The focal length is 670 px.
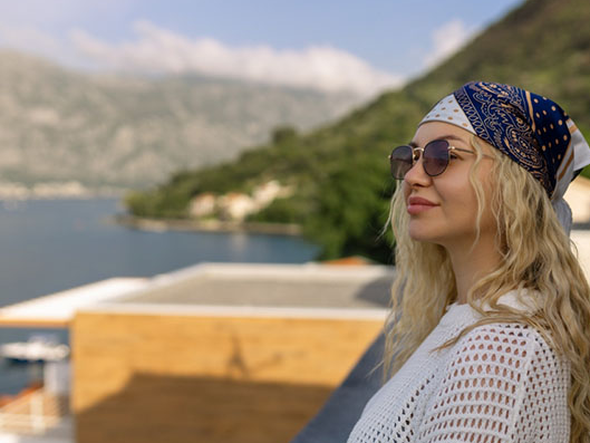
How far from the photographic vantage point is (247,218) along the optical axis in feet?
242

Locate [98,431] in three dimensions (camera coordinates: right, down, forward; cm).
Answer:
(-258, 276, 889)

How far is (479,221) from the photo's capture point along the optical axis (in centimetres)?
95

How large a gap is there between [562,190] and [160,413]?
8153 millimetres

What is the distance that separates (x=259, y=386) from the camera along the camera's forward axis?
8.09m

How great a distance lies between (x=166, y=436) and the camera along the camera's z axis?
857 centimetres

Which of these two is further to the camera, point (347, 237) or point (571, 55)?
point (571, 55)

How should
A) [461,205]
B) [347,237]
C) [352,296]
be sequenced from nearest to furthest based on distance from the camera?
[461,205] < [352,296] < [347,237]

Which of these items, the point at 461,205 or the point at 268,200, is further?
the point at 268,200

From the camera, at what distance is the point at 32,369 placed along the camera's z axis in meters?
38.2

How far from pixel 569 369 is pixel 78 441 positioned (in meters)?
9.09

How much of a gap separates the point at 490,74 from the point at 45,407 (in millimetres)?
52709

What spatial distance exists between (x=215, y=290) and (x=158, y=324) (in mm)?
1985

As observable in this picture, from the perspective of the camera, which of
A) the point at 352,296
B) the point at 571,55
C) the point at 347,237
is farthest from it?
the point at 571,55

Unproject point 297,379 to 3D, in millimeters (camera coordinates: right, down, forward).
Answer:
(27, 1868, 7908)

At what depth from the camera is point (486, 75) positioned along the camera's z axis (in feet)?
191

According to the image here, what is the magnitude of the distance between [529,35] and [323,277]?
2374 inches

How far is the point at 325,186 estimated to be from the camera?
84.9 feet

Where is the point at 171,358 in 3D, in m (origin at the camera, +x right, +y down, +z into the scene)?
(-1.52, 1.69, 8.29)

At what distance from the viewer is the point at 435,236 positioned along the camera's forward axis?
994mm

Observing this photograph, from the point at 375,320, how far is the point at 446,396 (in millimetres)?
6882

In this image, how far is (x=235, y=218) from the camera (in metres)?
74.4

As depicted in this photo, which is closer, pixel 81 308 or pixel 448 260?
pixel 448 260
